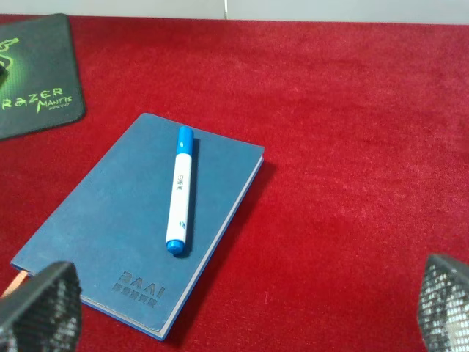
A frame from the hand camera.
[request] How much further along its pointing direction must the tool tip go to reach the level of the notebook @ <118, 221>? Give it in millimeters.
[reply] 266 millimeters or so.
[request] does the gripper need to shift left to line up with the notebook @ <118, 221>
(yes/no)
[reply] yes
